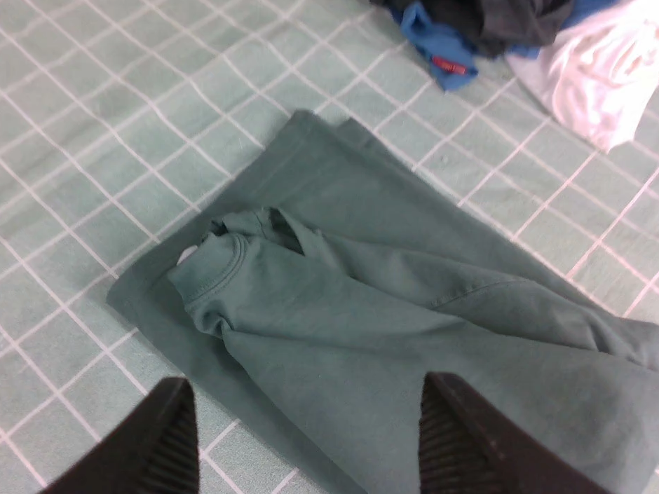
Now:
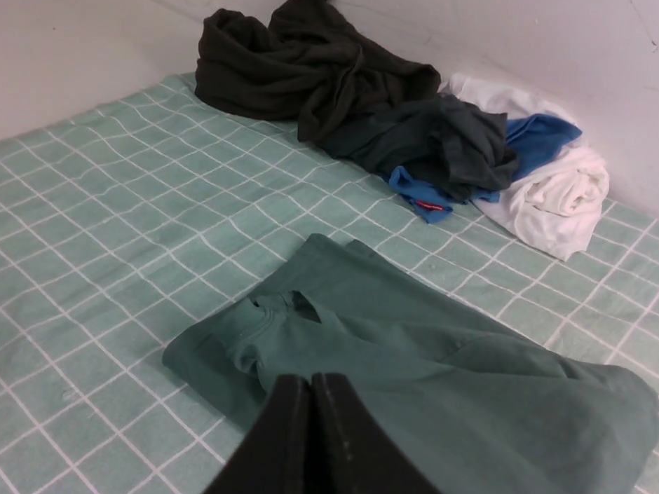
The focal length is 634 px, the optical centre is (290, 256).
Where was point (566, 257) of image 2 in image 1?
[608, 148]
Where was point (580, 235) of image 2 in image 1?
[630, 114]
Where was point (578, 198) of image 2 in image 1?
[637, 60]
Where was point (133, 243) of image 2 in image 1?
[66, 115]
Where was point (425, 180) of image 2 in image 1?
[448, 23]
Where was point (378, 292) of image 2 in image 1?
[376, 198]
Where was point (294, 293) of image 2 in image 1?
[271, 211]
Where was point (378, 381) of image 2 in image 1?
[369, 337]
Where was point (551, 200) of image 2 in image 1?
[603, 61]
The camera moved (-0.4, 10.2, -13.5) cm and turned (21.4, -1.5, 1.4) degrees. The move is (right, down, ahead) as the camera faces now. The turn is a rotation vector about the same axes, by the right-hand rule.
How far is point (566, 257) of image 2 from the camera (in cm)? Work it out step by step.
In image 1: (608, 148)
Lens distortion: small
Corrected for the turn = (608, 148) rotated by (-21.4, 1.5, -1.4) degrees = (631, 380)
Parallax in y = 380 − 257 = 123 px
Pixels from centre = 380 − 256 = 124 px
Depth = (focal length × move down − pixels from centre × move ahead) ÷ parallax = (634 × 10.2 − 124 × (-13.5)) ÷ 123 = (6466.8 − (-1674)) ÷ 123 = 8140.8 ÷ 123 = 66.2 cm
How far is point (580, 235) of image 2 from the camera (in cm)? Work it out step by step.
In image 1: (630, 114)
Lens distortion: small
Corrected for the turn = (630, 114) rotated by (-21.4, 1.5, -1.4) degrees = (646, 345)
Parallax in y = 345 − 235 = 110 px
Pixels from centre = 345 − 256 = 89 px
Depth = (focal length × move down − pixels from centre × move ahead) ÷ parallax = (634 × 10.2 − 89 × (-13.5)) ÷ 110 = (6466.8 − (-1201.5)) ÷ 110 = 7668.3 ÷ 110 = 69.7 cm
